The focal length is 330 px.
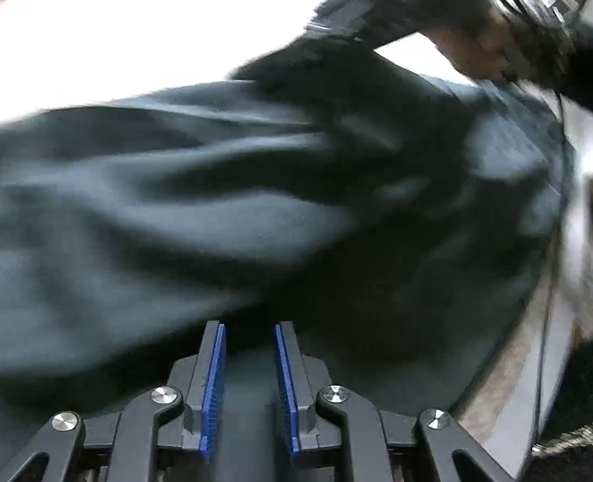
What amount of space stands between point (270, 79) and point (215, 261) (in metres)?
0.12

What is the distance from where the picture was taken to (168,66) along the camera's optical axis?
208 mm

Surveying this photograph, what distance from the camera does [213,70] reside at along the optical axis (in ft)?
0.72

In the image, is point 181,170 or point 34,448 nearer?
point 34,448

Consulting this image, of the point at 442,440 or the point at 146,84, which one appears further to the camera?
the point at 146,84

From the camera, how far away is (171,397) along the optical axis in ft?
0.24

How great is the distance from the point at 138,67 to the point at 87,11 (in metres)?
0.11

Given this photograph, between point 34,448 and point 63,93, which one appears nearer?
point 34,448

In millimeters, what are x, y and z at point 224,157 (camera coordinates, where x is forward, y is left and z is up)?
(152, 34, 40)

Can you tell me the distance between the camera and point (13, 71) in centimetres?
15.8

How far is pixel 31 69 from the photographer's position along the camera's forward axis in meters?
0.17

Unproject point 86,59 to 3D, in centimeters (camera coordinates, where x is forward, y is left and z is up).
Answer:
(18.6, 15.4, 14.1)

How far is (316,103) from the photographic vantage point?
7.22 inches

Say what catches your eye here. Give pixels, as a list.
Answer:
- dark garment [159, 213]

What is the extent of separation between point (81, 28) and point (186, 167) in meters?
0.20

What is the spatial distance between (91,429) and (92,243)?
0.08m

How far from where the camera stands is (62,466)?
0.04 m

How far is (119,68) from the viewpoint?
0.634 ft
